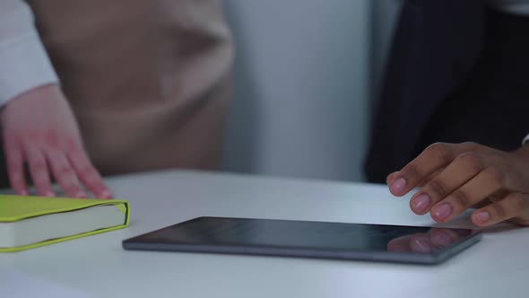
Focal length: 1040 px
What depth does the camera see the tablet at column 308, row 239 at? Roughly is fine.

The depth is 736 mm.

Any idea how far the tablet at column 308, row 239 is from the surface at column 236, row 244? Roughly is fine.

That's roughly 53 mm.

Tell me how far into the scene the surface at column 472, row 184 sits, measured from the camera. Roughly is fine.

It's about 800 mm away.

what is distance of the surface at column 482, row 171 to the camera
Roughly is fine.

It's roughly 806 mm from the lens.

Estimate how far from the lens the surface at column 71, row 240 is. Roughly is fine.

Roughly 800 mm from the viewpoint.

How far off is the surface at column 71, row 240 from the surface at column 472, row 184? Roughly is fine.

311 mm or so.

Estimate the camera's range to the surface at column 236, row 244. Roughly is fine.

Close to 723 mm.

